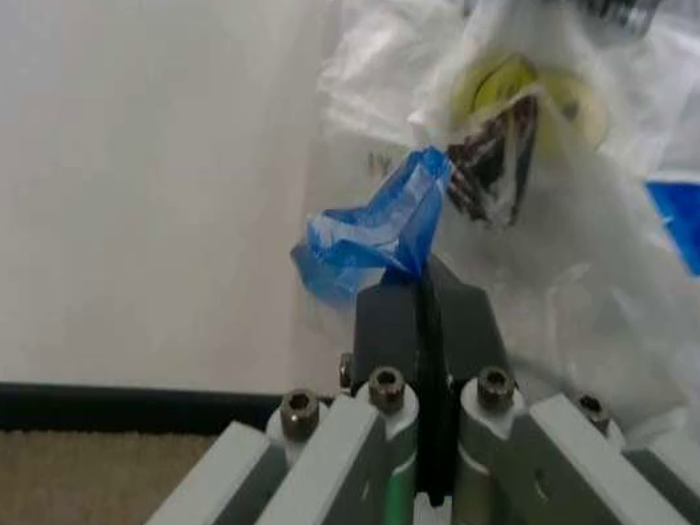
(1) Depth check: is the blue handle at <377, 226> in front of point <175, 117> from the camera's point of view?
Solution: yes
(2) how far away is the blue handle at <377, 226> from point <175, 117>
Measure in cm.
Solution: Around 31.2 centimeters, point to point.
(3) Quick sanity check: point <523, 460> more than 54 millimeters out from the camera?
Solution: yes
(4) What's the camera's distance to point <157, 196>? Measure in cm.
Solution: 41.1 centimeters.
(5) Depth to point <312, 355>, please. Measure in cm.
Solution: It's roughly 51.2 centimeters from the lens.
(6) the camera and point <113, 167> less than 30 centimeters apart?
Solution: no
